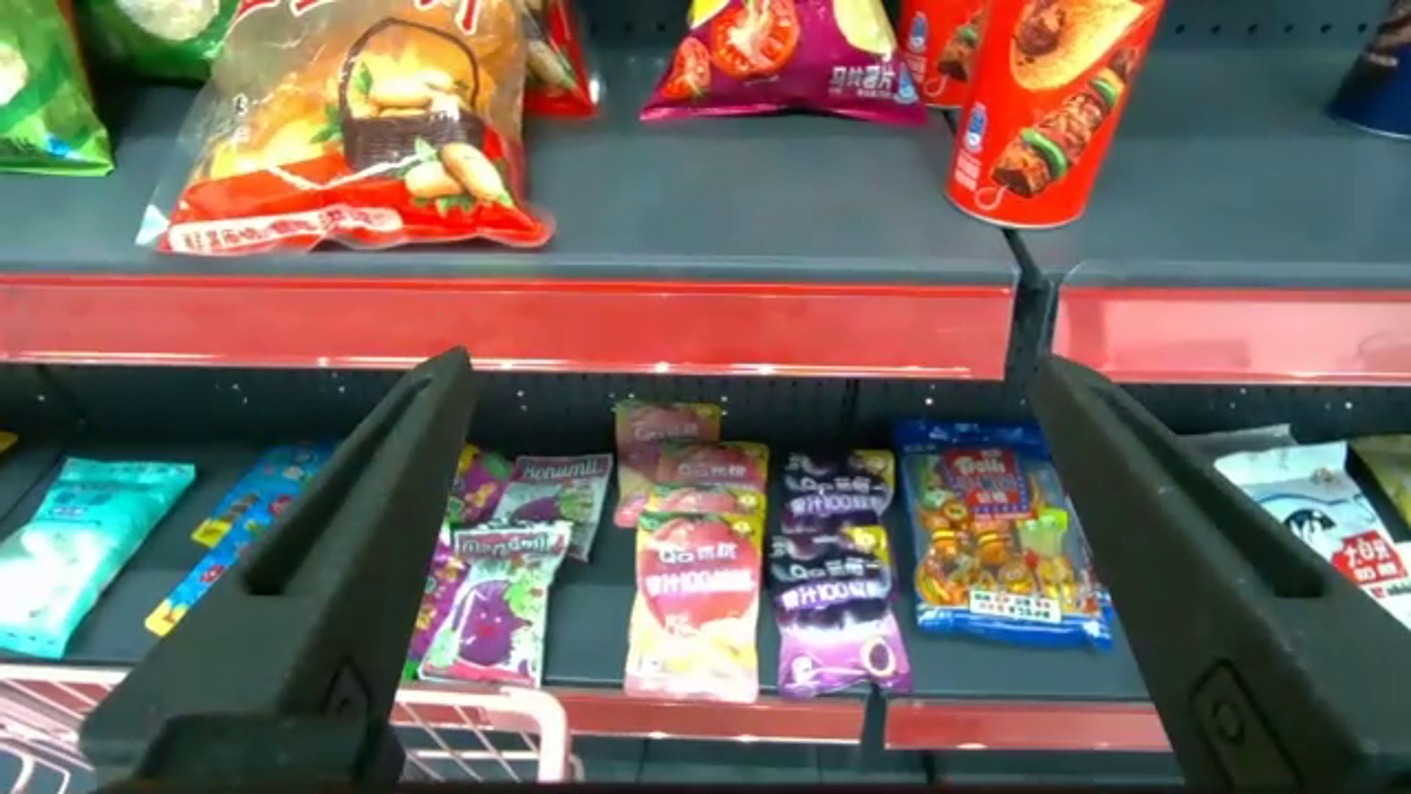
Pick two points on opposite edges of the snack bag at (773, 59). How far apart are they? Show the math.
Physical span ≈ 12.9 cm
Edge pixels: (673, 59), (901, 61)
Span in pixels = sqrt((901 - 673)^2 + (61 - 59)^2) = 228 px
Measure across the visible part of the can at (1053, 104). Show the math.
Physical span ≈ 6.1 cm
Edge pixels: (973, 82), (1115, 122)
Span in pixels = sqrt((1115 - 973)^2 + (122 - 82)^2) = 148 px
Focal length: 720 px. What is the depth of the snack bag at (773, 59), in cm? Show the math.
Distance from the camera = focal length * physical span / span in pixels = 720 * 12.9 / 228 = 40.7 cm
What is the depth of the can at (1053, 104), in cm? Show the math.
Distance from the camera = focal length * physical span / span in pixels = 720 * 6.1 / 148 = 29.7 cm
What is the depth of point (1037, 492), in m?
0.70
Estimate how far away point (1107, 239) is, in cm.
32.2
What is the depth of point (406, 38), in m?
0.32
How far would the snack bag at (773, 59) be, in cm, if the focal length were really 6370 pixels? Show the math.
Distance from the camera = focal length * physical span / span in pixels = 6370 * 12.9 / 228 = 360.4 cm
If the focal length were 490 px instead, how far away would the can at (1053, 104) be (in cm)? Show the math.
Distance from the camera = focal length * physical span / span in pixels = 490 * 6.1 / 148 = 20.2 cm
